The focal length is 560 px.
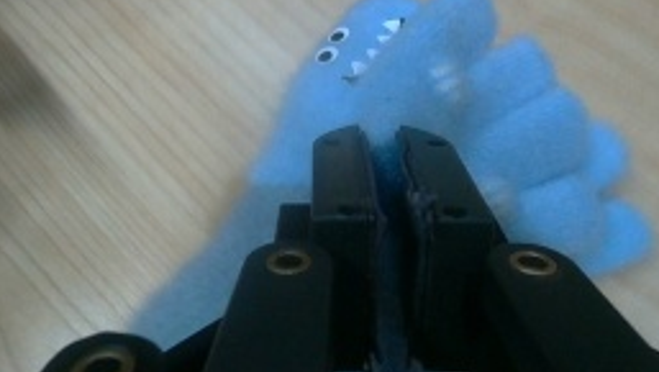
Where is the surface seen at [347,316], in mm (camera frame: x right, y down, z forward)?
(3, 19, 82)

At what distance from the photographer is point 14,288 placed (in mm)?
155

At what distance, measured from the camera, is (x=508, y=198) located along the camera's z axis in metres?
0.13

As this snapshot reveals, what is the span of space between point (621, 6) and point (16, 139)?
0.668ft

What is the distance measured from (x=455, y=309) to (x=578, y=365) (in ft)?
0.08

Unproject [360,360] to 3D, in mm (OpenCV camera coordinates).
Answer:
(4, 26, 84)

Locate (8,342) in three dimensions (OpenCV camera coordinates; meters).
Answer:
(-0.085, 0.042, 0.149)

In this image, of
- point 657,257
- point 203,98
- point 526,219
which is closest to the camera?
point 526,219

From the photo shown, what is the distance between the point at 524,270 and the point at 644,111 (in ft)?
0.42

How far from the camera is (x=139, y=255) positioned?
0.16 m

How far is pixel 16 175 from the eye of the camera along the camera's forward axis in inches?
6.59

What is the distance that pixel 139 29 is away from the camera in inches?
7.35

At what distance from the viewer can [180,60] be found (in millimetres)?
182

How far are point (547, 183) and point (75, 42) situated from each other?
15.5cm

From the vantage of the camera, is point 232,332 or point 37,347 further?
point 37,347

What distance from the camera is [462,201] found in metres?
0.08

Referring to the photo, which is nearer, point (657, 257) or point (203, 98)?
point (657, 257)

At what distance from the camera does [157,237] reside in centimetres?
15.9

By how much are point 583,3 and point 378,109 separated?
0.335 ft

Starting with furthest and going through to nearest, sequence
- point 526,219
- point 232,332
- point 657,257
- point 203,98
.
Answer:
point 203,98, point 657,257, point 526,219, point 232,332

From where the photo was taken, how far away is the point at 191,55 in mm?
182

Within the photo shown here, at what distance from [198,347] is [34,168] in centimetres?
12.7

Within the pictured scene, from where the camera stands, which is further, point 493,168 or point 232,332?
point 493,168
